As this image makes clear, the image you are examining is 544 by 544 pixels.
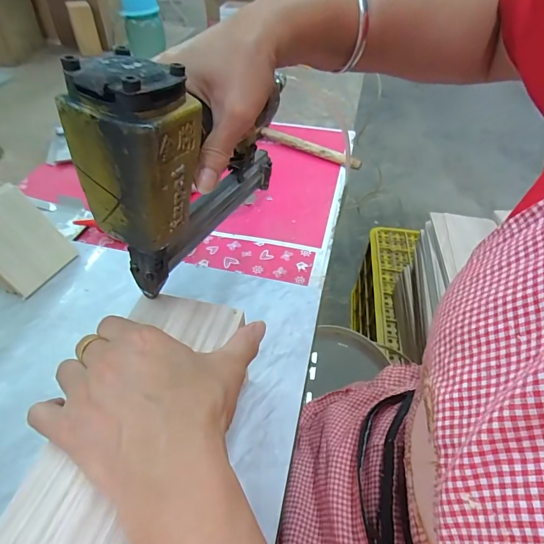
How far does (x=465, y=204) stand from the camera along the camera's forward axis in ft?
6.799

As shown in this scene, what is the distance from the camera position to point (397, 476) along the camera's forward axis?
0.283m

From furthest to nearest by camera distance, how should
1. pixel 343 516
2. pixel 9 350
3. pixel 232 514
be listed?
1. pixel 9 350
2. pixel 343 516
3. pixel 232 514

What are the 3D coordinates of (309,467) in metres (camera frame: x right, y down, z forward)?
(0.038, 0.198, 0.369)

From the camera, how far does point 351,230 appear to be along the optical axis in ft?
5.427

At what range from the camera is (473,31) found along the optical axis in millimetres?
281

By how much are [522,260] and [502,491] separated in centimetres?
10.3

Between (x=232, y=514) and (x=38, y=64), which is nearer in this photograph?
(x=232, y=514)

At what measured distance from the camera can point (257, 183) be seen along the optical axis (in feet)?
1.308

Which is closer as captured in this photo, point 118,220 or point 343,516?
point 118,220

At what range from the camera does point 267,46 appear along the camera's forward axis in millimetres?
241

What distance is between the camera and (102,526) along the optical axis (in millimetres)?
193

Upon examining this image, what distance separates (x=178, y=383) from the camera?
0.669 ft

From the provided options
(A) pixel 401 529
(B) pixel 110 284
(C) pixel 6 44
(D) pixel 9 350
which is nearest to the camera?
(A) pixel 401 529

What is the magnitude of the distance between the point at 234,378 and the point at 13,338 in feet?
1.040

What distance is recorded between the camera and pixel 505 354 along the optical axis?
6.42 inches

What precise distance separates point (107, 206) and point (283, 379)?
9.85 inches

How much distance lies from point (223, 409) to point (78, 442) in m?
0.081

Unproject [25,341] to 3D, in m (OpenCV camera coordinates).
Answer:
(-0.273, 0.077, 0.404)

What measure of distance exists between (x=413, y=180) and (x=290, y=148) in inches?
60.42

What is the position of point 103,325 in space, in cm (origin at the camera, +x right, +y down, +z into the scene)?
(-12.1, 3.9, 26.1)

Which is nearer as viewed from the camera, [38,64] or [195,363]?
[195,363]

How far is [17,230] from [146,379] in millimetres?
346
